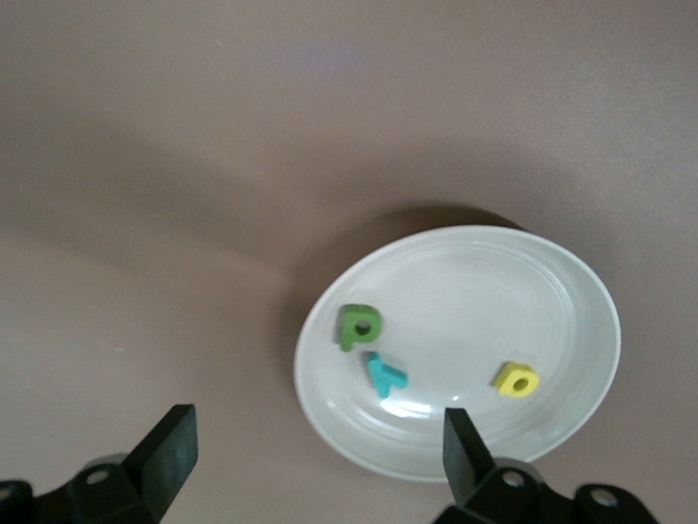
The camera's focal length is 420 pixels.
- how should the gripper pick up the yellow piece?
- Pinch it gently by its outer sides from above, without pushing down hard on what's beneath it.
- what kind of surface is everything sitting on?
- a plain, smooth greyish-beige surface
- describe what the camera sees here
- A white oval plate holding small green, blue and yellow letter-like pieces sits on a plain surface, with two black gripper fingers at the bottom edge.
- Say whether the beige plate at pixel 566,295 is located less than 5 inches from the camera that shot this.
- No
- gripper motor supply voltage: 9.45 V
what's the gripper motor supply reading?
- 9.45 V
